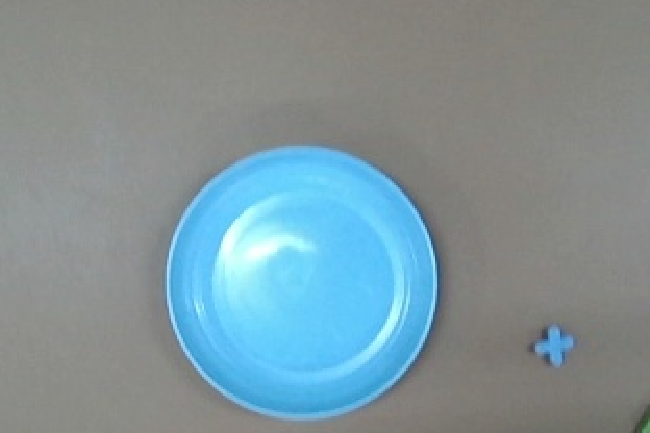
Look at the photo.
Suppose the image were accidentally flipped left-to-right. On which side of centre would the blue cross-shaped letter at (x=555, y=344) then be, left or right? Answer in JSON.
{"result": "left"}

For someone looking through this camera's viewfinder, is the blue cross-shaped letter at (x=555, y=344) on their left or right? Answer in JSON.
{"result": "right"}

